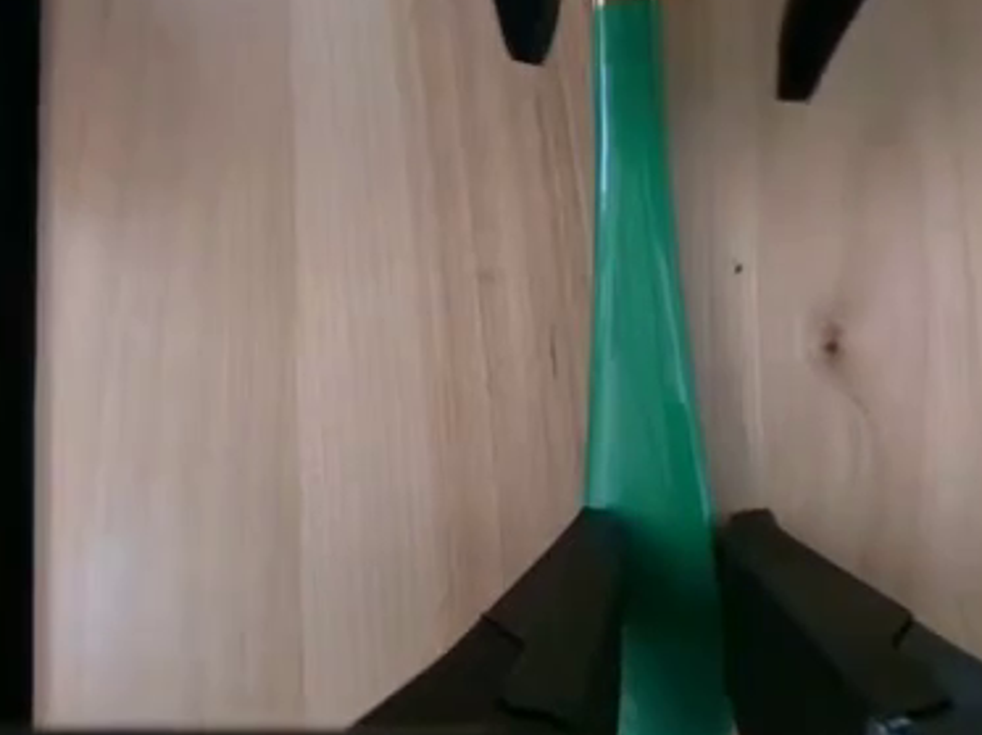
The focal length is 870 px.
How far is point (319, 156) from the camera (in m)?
0.108
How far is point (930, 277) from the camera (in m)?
0.095
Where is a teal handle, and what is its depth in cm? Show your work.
Pixel: (643, 472)
Opposite edges: (592, 391), (691, 380)
Size in the image = sqrt((691 - 592)^2 + (391 - 380)^2) = 100 px
Physical size: about 1.1 cm
Depth = focal length * physical size / size in the image = 870 * 1.1 / 100 = 9.6 cm
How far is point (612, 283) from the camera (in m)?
0.098
